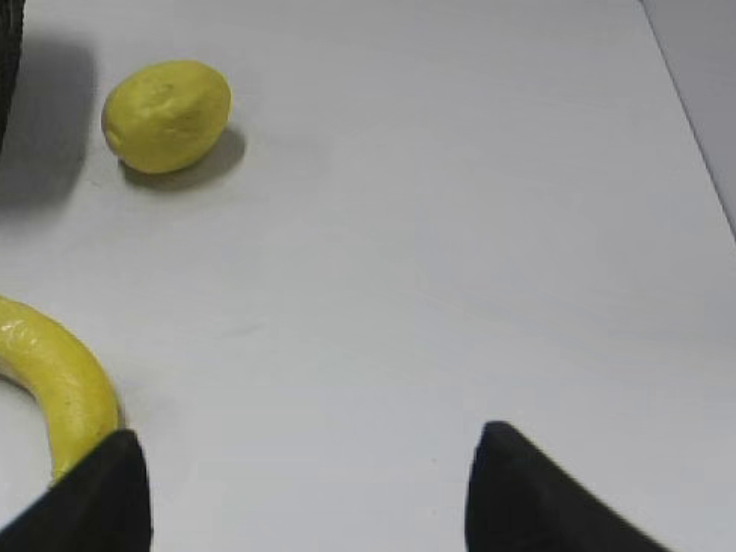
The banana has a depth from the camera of 370 millimeters.
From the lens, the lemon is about 469 millimeters away.
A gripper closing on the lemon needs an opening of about 90 millimeters.
